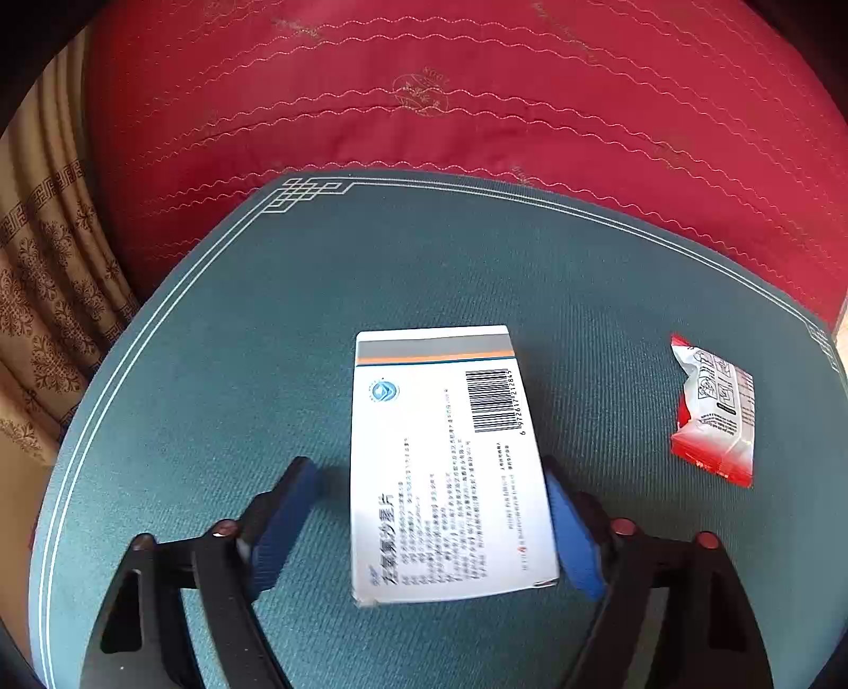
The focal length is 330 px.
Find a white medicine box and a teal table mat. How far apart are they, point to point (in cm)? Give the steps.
White medicine box: pixel (445, 467), depth ≈ 10.2 cm
Teal table mat: pixel (264, 345), depth ≈ 15.9 cm
Difference in the image plane ≈ 10.3 cm
Depth difference = 15.9 - 10.2 = 5.7 cm
Straight-line distance = √(difference in the image plane² + depth difference²) = √(10.3² + 5.7²) = 11.8 cm
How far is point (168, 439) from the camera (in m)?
0.127
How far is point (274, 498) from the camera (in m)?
0.083
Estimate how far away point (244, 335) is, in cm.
16.4
